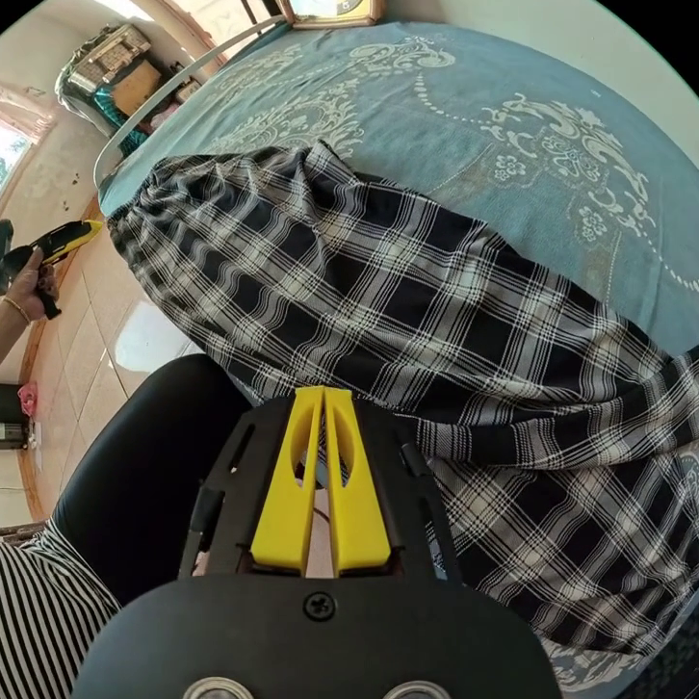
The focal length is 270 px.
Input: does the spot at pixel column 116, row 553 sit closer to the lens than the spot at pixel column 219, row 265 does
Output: yep
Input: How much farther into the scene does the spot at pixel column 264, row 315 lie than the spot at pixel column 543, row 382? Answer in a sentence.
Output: It's 7.8 cm farther away.
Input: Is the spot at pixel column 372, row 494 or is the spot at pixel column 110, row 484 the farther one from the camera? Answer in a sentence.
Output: I think the spot at pixel column 110, row 484.
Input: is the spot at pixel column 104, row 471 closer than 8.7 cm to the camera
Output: nope
